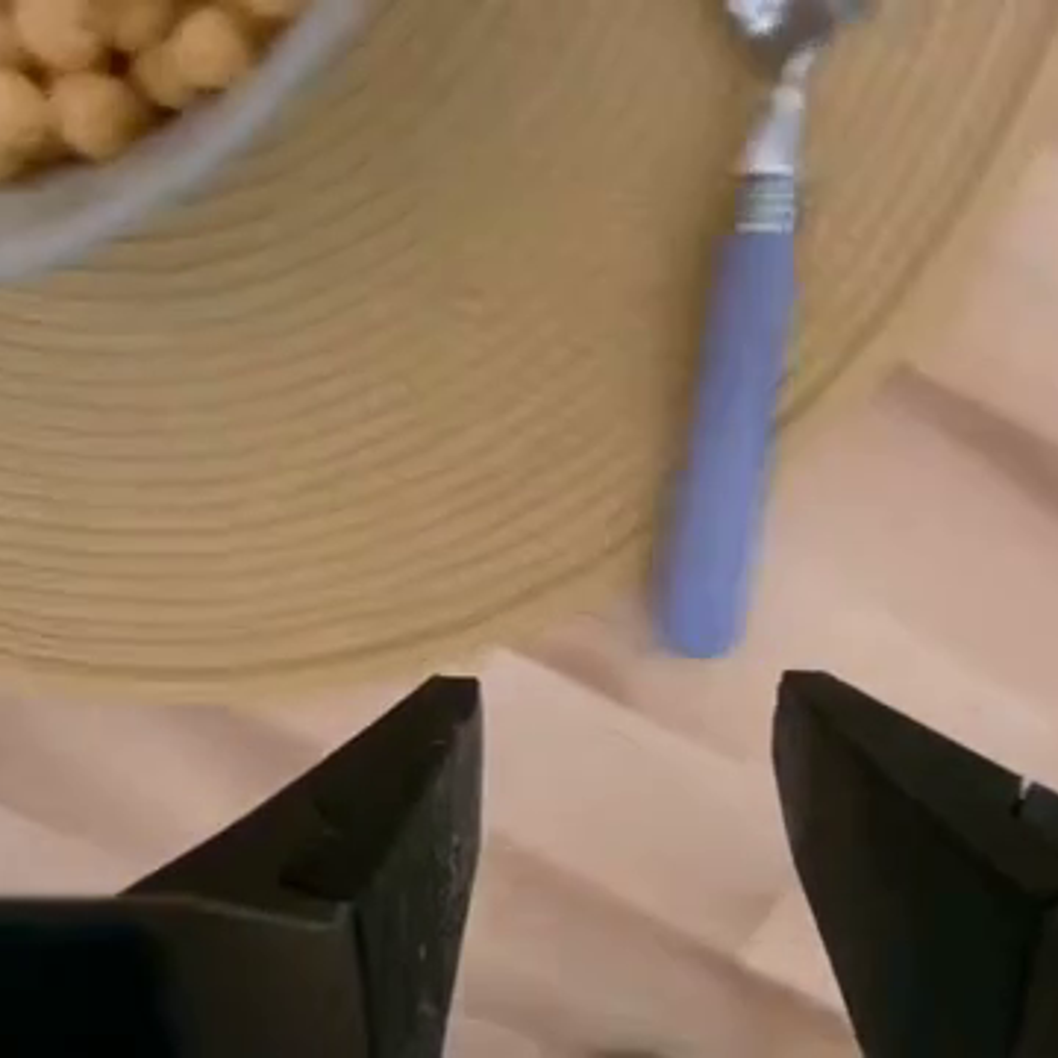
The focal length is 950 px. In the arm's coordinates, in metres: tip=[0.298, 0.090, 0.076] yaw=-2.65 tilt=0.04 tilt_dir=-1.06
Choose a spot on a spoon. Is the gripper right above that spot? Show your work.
Spoon: pixel (736, 383)
Going straight down, the gripper lands at: (605, 493)
Gap right in the image ≈ 0.024 m
Gap up in the image ≈ 0.023 m
Image right, in the arm's axes = (cos(yaw), sin(yaw)) = (cos(-2.65), sin(-2.65)) = (-0.882, -0.472)
Image up, in the arm's axes = (-sin(yaw), cos(yaw)) = (0.472, -0.882)
Move = gap right × image right + gap up × image up = 0.024 × (-0.882, -0.472) + 0.023 × (0.472, -0.882) = (-0.010, -0.032) m
Goal = tip + move = (0.298, 0.090) + (-0.010, -0.032) = (0.288, 0.058) m
Distance to move = √((-0.010)² + (-0.032)²) = 0.034 m
Lined up (within 0.02 m)? 0.034 ≥ 0.02, so no
